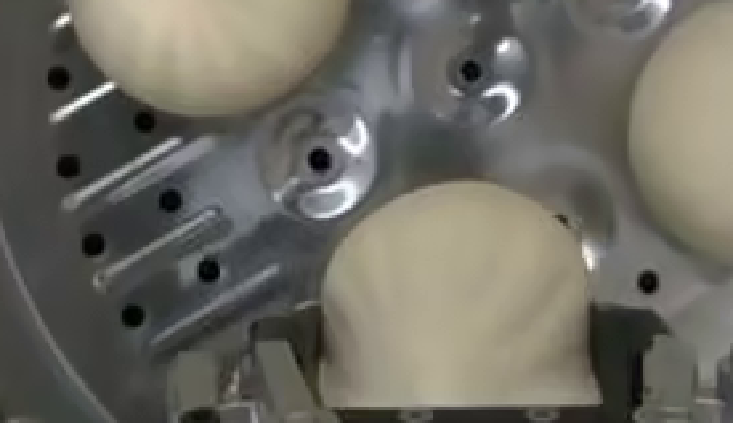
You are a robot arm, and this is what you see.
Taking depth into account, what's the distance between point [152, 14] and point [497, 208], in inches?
approximately 3.9 inches

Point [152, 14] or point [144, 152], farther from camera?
point [144, 152]

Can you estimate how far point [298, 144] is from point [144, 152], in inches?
approximately 1.7 inches

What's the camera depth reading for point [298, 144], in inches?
approximately 10.0 inches

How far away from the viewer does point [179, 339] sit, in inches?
approximately 10.2 inches

